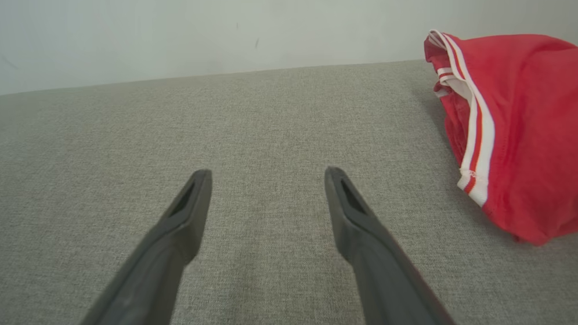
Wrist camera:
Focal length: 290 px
Operator: How far is the point at (505, 136) from me, looking through this camera? Measure in centimetres.
Robot: 17.1
Operator: If I'm looking through this camera, how far away is the point at (24, 314)? Measure in centimetres.
Robot: 14.8
Operator: the depth at the point at (232, 254)? Measure in centimetres.
Robot: 16.6
Operator: If you measured from the camera, how much farther would the point at (318, 58) be than the point at (87, 280)? Measure in centimetres.
Robot: 38.5
Operator: How far does the point at (351, 49) lie from the point of view of this shot? Measure in centimetres.
Robot: 53.3
